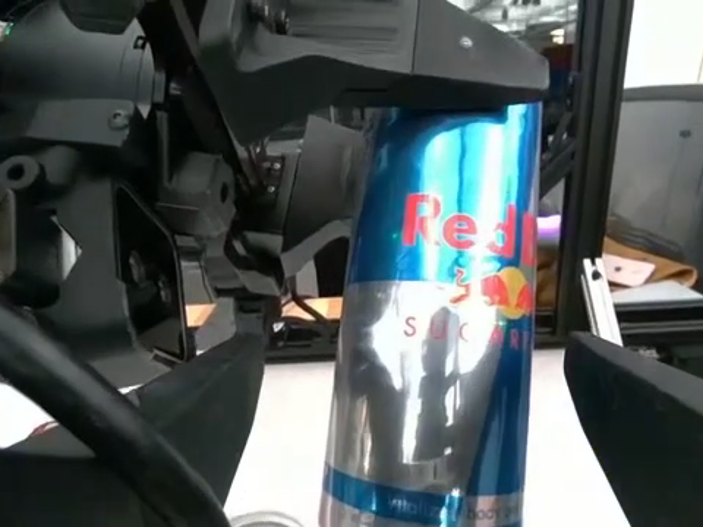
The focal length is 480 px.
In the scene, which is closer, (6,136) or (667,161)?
(6,136)

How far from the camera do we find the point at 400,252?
0.360ft

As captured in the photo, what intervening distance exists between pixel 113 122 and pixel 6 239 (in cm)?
3.6

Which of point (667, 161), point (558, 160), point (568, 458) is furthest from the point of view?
point (667, 161)

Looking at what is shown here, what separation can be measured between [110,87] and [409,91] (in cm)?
7.6

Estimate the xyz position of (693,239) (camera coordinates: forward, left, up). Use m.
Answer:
(0.935, -0.698, 0.049)

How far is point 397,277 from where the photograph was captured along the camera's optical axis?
108mm

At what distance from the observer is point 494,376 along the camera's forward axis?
0.337 feet

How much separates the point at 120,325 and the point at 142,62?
6.8 cm

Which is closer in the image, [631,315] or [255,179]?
[255,179]

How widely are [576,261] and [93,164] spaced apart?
0.481 m

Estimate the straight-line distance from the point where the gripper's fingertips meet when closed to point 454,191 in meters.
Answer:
0.038

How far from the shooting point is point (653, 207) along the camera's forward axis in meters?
1.071

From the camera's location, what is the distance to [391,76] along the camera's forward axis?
0.106m

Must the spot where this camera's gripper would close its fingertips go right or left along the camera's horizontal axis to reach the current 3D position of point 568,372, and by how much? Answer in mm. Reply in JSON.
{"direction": "right", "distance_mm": 35}

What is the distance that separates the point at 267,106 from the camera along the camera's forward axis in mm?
110

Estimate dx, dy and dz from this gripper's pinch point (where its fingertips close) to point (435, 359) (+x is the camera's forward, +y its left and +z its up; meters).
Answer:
(-0.006, -0.005, -0.001)

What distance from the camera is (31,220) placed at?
10.4cm

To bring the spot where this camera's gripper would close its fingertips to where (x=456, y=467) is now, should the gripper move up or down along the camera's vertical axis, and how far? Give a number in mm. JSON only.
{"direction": "down", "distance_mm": 23}

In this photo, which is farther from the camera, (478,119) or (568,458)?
(568,458)

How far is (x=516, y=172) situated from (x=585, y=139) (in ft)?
1.313

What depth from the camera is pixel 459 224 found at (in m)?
0.109

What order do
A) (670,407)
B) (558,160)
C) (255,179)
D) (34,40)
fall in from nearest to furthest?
(670,407), (34,40), (255,179), (558,160)

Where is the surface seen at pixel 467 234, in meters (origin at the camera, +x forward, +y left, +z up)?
(0.108, -0.027, 0.007)

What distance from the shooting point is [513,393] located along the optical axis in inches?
4.10

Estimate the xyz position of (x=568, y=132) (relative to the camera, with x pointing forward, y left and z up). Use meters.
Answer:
(0.455, -0.213, 0.128)

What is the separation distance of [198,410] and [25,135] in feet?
0.280
